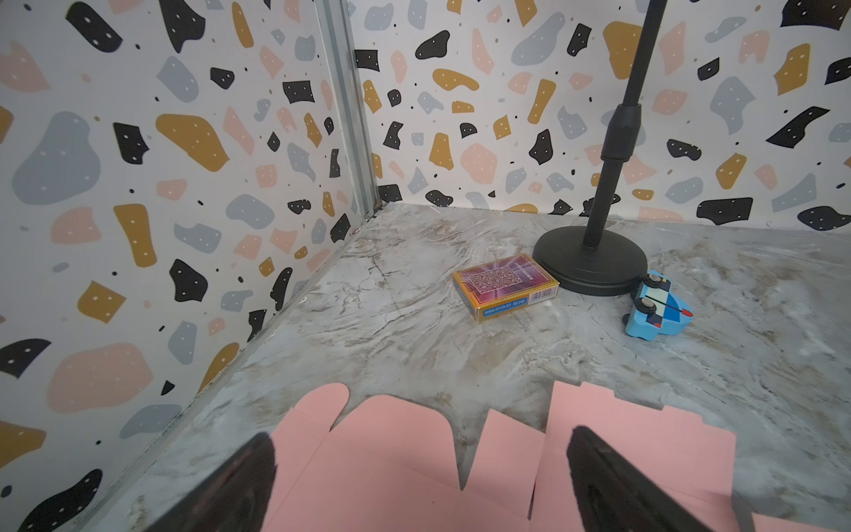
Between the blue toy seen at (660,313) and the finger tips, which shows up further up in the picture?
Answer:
The blue toy seen at (660,313)
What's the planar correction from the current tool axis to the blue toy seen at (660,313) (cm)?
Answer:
Right 20.6 cm; down 4.9 cm
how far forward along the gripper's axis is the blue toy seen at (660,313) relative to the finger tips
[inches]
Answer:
5.9 in
